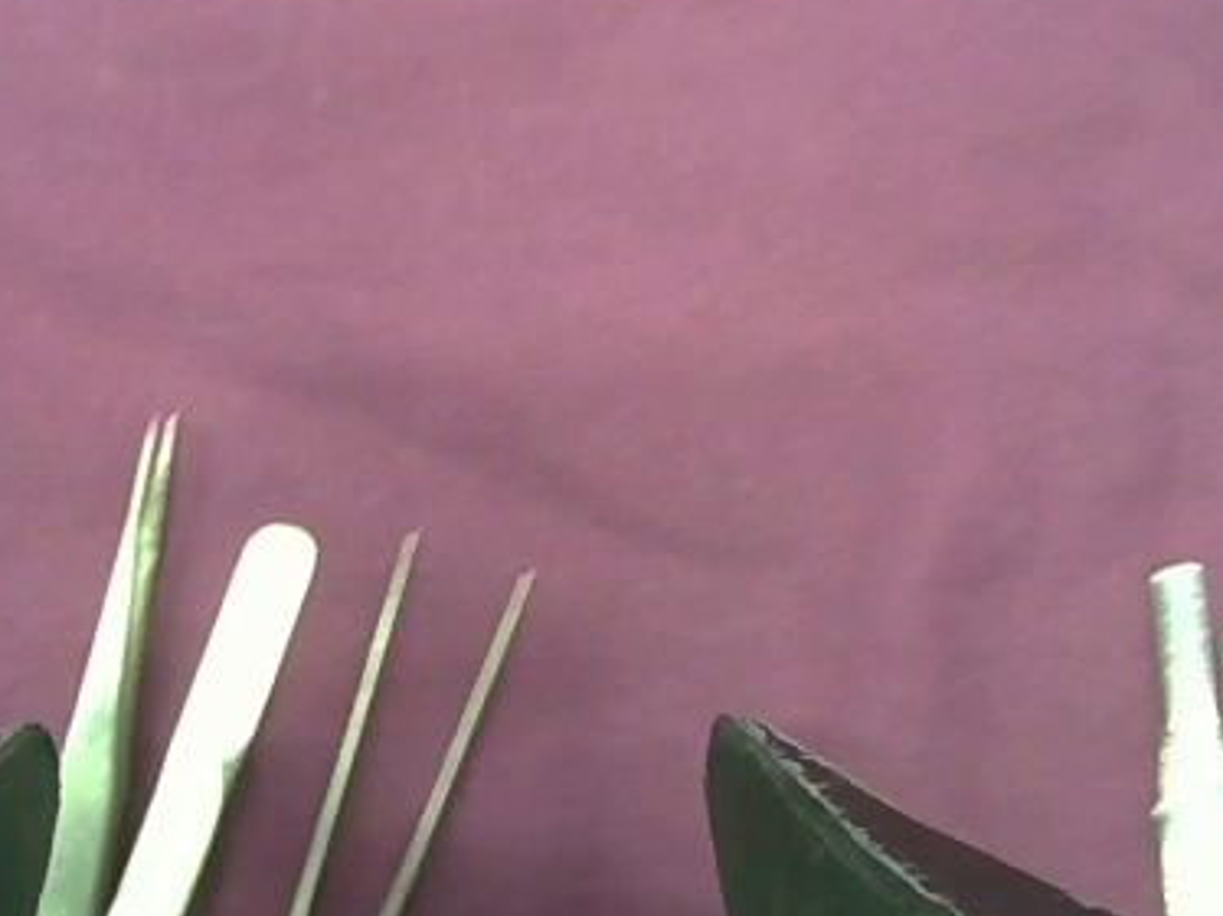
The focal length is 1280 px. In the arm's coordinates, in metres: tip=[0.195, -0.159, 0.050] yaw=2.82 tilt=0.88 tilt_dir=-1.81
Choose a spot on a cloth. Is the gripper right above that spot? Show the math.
Cloth: at (842, 207)
Where the gripper would land: (414, 717)
Error right in the image: about 0.059 m
Error up in the image: about 0.072 m
Image right, in the arm's axes = (cos(yaw), sin(yaw)) = (cos(2.82), sin(2.82)) = (-0.949, 0.316)
Image up, in the arm's axes = (-sin(yaw), cos(yaw)) = (-0.316, -0.949)
Move = error right * image right + error up * image up = 0.059 * (-0.949, 0.316) + 0.072 * (-0.316, -0.949) = (-0.079, -0.050) m
Target = tip + move = (0.195, -0.159) + (-0.079, -0.050) = (0.116, -0.209) m
Distance to move = sqrt((-0.079)^2 + (-0.050)^2) = 0.093 m
Lined up (within 0.02 m)? 0.093 >= 0.02, so no
